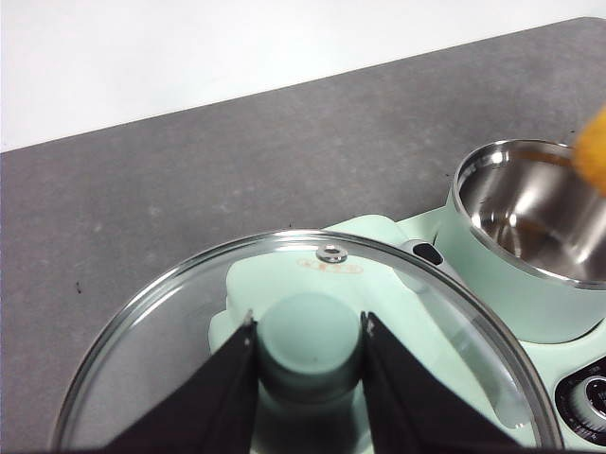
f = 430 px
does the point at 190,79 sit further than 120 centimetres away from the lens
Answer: nope
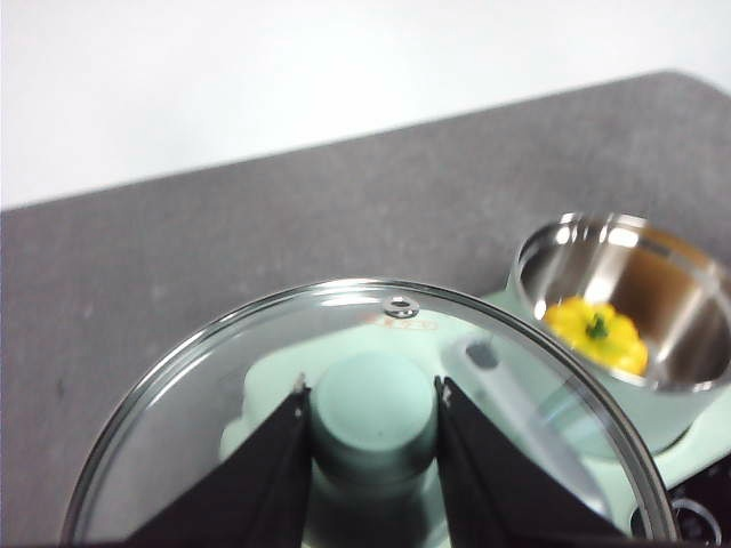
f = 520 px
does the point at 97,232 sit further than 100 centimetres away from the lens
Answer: nope
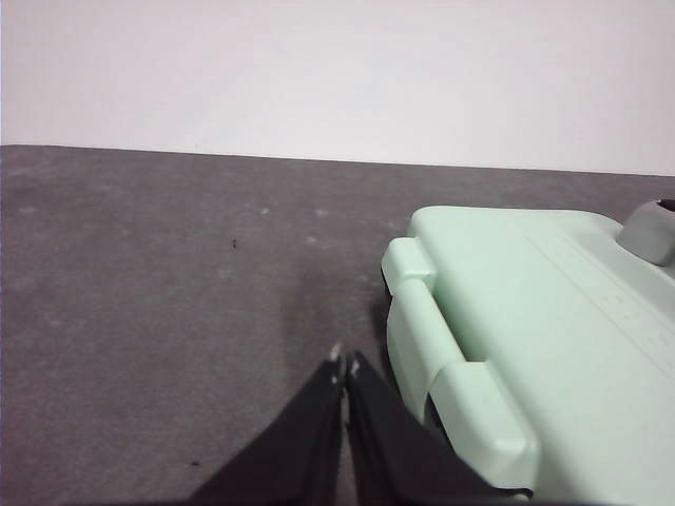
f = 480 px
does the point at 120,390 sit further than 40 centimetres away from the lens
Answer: nope
